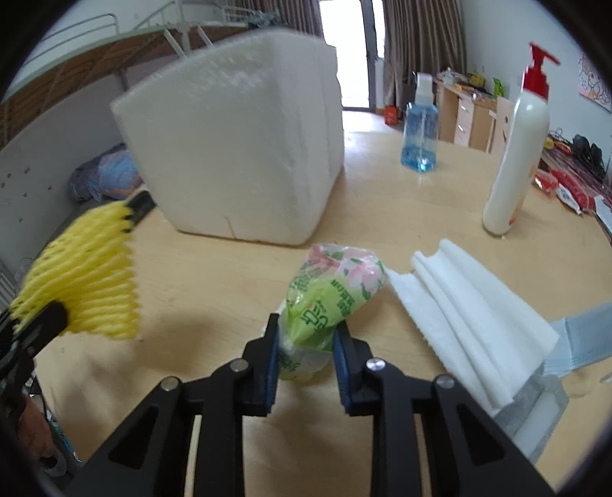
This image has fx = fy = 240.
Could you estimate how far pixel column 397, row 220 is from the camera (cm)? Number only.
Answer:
20.4
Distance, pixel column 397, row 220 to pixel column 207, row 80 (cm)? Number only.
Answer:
19.0
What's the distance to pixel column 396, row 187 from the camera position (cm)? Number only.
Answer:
24.0
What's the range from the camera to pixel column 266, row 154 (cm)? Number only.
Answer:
13.1
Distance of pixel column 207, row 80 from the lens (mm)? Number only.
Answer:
97
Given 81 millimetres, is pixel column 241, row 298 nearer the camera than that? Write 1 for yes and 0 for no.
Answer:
0
